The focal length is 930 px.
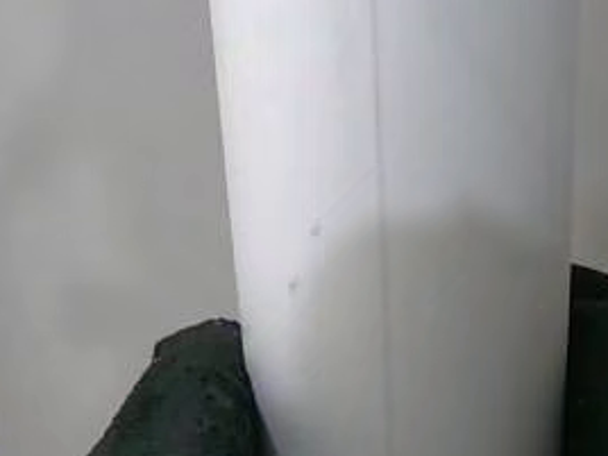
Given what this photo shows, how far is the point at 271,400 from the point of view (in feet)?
0.252

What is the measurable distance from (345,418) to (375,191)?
18 mm

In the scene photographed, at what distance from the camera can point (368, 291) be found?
0.070 meters

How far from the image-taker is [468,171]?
6.8 cm

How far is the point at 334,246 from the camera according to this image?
70mm

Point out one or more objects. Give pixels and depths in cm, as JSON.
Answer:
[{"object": "white table leg", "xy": [391, 182], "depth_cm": 6.8}]

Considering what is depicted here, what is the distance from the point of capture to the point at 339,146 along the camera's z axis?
69mm

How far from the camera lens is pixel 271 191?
7.3 cm

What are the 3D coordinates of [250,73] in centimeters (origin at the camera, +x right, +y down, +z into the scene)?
(-0.4, -1.2, 7.3)

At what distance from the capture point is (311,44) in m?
0.068

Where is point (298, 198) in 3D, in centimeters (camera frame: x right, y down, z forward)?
(0.0, -0.2, 7.1)

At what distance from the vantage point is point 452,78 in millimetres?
67

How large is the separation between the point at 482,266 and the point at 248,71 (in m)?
0.023
